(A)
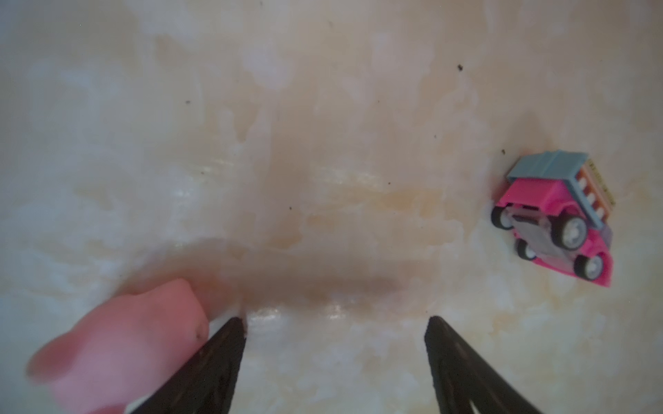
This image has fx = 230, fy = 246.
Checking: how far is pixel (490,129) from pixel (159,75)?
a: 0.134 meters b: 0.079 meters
a: 0.134 meters
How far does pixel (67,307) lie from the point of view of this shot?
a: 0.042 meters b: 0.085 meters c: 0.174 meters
b: 0.085 meters
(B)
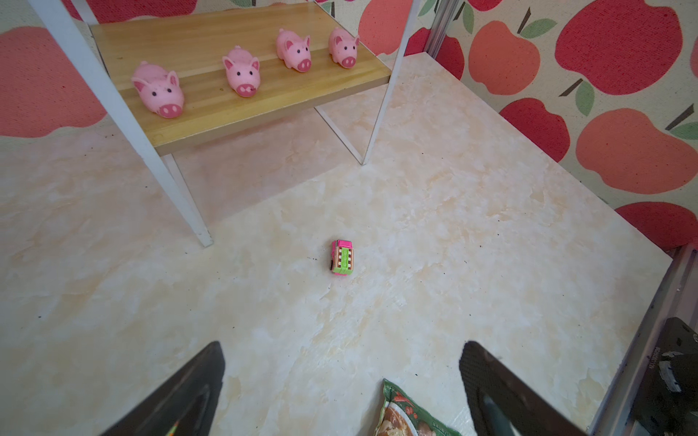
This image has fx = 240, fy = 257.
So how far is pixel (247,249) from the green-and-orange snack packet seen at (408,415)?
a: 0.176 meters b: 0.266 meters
b: 0.266 meters
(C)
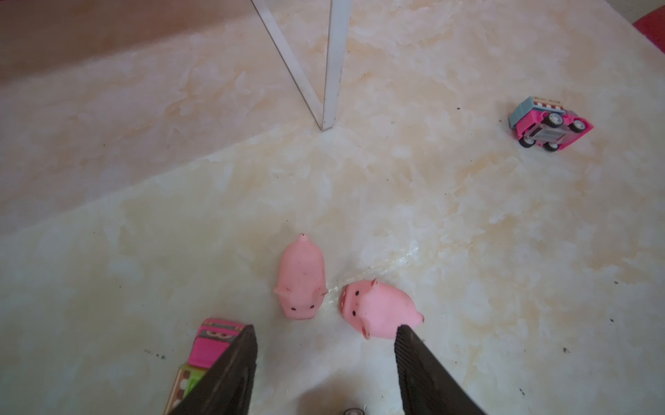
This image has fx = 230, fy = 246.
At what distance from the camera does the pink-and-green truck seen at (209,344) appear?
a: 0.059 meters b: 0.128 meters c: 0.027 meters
b: 0.128 meters
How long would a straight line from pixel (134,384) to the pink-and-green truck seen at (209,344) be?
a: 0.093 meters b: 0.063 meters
b: 0.063 meters
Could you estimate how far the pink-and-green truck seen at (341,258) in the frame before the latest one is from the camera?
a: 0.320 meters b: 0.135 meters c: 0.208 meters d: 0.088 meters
a: 0.320 meters
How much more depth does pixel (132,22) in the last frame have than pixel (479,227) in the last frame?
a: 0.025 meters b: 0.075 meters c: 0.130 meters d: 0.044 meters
d: 0.044 meters
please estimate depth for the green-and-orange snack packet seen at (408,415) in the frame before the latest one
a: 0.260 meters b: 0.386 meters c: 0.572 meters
a: 0.260 meters
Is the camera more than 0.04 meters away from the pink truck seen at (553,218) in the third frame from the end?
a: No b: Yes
b: Yes
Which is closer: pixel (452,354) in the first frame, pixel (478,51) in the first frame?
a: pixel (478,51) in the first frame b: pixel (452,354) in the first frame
b: pixel (452,354) in the first frame
